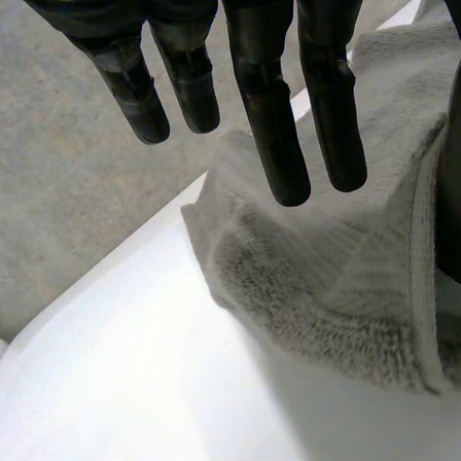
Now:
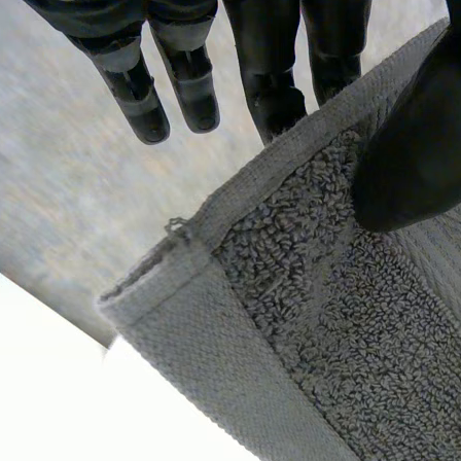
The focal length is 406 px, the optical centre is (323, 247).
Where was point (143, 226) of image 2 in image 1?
[50, 211]
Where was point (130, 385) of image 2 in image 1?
[12, 374]
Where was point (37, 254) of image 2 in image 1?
out of view
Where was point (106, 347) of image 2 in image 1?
[9, 341]
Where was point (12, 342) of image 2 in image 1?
out of view
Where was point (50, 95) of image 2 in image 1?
out of view
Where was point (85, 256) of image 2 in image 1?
out of view
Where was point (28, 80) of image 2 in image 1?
out of view
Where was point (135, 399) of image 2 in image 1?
[11, 388]
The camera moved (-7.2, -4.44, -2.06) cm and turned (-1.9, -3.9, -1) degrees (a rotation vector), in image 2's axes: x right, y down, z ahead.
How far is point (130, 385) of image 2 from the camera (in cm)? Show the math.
Same point in image 1: (12, 374)
Lens distortion: small
With the camera's turn undone = (12, 374) rotated by (1.9, 3.9, 1) degrees = (54, 349)
Shift in x = 54 - 130 = -76 px
Pixels from centre = 54 - 323 = -269 px
Depth = (focal length × move right - pixels from centre × move ahead) / shift = (406 × (-7.2) - (-269) × (-2.06)) / (-76) = (-2923.2 - 554.14) / (-76) = -3477.34 / (-76) = 45.8 cm
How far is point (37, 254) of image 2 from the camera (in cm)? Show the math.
Same point in image 1: out of view, so can't triangulate
Depth by eye ≈ 55.9 cm
